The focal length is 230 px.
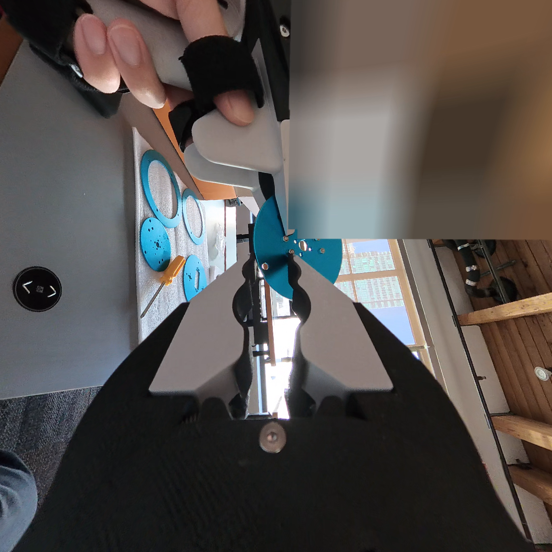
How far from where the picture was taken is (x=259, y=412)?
124.78 inches

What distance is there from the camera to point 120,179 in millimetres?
283

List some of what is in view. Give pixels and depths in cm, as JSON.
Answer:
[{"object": "grey desk", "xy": [59, 179], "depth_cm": 20.4}, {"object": "yellow-handled screwdriver", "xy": [171, 271], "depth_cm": 35.4}, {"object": "round black button", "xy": [37, 288], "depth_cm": 17.7}, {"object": "white foam mat", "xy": [143, 310], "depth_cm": 29.6}, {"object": "disc", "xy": [268, 233], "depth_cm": 14.8}]

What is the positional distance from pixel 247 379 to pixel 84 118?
0.315 metres

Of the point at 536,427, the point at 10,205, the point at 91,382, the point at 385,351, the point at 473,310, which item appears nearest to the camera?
the point at 385,351

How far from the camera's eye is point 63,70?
0.111 m

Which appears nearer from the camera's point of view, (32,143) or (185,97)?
(185,97)

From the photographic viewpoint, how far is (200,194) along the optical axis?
578 millimetres

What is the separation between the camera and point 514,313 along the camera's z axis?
2360 millimetres

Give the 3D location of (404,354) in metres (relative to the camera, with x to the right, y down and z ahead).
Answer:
(0.041, 0.025, 0.073)

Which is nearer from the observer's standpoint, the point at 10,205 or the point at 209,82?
the point at 209,82

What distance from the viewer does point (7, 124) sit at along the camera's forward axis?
169mm

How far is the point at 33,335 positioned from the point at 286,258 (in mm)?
194

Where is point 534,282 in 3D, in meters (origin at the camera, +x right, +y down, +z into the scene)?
(2.713, 0.065, 2.435)

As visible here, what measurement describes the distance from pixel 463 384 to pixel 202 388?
406.8 cm

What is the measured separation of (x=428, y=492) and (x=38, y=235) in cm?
26.5

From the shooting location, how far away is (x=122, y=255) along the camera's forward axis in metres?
0.273

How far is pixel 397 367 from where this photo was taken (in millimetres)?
69
